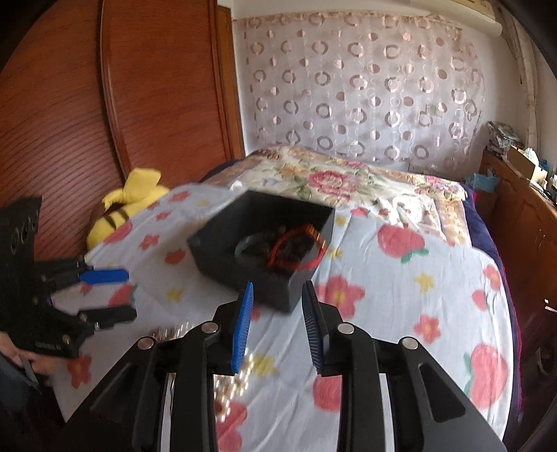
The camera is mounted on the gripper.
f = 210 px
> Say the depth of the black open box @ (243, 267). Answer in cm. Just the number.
18.7
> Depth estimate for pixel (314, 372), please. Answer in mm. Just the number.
156
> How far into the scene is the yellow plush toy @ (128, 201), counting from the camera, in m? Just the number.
0.613
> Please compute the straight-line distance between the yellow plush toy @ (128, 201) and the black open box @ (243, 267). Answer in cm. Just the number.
66.6
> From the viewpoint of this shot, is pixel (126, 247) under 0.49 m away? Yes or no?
yes
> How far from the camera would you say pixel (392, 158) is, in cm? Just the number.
170.4
